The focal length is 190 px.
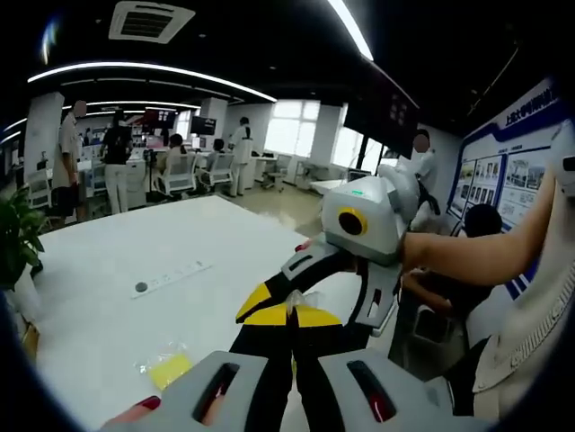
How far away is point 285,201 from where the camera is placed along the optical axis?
416.1 centimetres

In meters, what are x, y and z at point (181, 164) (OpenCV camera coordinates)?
(-1.551, -0.732, 2.290)

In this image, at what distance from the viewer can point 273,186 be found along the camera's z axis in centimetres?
504.9

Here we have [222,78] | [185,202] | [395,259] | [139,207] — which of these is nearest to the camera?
[395,259]

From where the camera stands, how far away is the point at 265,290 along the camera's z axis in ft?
0.582

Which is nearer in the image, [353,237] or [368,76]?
[353,237]

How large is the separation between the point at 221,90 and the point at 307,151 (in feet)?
11.387

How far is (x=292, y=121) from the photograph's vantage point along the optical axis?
519.8 centimetres

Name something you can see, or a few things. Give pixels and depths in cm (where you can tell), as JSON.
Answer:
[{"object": "flat power strip", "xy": [171, 277], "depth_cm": 45.8}, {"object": "seated person", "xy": [481, 225]}]

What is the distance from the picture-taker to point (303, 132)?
16.813 feet

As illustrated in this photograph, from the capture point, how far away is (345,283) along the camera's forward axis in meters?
0.604

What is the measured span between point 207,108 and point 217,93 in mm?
743

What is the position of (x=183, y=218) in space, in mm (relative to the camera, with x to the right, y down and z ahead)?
(-522, 9, 822)

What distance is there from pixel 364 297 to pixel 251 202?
3631mm

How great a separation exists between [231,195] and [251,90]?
2.970 metres

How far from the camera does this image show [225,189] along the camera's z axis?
154.06 inches

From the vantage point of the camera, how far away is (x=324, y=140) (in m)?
4.872

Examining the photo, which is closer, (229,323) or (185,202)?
(229,323)
